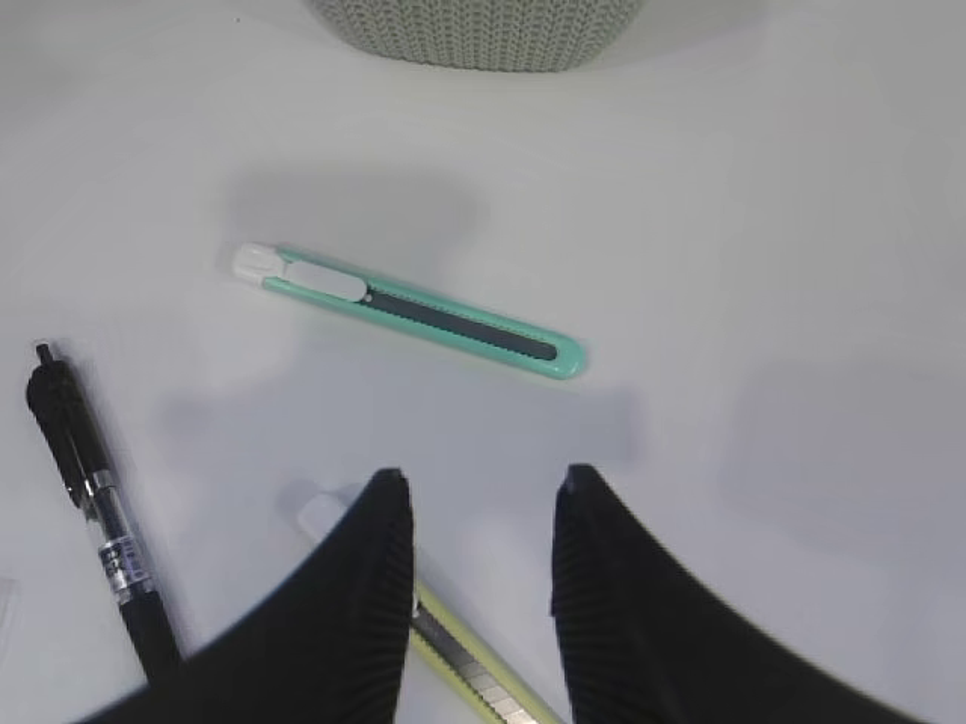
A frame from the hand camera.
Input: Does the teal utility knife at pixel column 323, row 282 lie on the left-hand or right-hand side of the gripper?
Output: left
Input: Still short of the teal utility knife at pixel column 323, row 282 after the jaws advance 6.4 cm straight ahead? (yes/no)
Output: yes
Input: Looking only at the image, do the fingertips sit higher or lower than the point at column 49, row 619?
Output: higher
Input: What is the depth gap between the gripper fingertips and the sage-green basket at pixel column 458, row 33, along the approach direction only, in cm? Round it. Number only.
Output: 19
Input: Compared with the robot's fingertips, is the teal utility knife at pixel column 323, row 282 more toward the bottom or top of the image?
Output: top
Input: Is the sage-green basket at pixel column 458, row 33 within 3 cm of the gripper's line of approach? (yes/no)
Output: no
